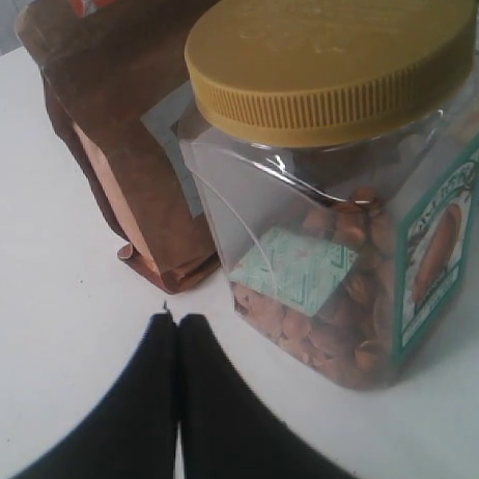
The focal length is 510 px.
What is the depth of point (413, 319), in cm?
21.0
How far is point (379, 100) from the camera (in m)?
0.135
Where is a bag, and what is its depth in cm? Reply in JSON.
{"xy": [112, 63], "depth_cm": 23.2}
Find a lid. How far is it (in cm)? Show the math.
Location: (293, 66)
Opposite edges: (189, 67), (471, 67)
Size in pixels = 471 - 189 = 282 px
Real size: about 7.9 cm
Depth = focal length * real size / size in pixels = 510 * 7.9 / 282 = 14.3 cm
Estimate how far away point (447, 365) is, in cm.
22.9
